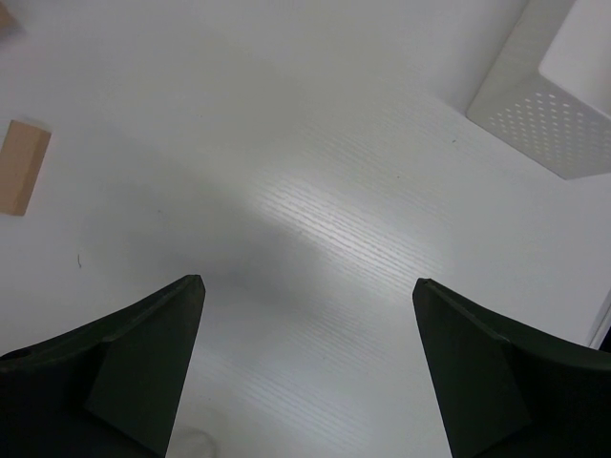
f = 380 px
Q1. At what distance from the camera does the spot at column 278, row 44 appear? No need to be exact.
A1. 33 centimeters

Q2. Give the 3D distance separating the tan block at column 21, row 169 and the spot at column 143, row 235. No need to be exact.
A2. 11 centimeters

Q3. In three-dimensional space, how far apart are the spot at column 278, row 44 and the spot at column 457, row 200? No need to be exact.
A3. 21 centimeters

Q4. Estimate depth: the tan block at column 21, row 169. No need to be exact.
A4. 30 centimeters

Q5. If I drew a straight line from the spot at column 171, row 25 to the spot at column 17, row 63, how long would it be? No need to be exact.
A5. 13 centimeters

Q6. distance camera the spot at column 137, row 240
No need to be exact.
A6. 32 centimeters

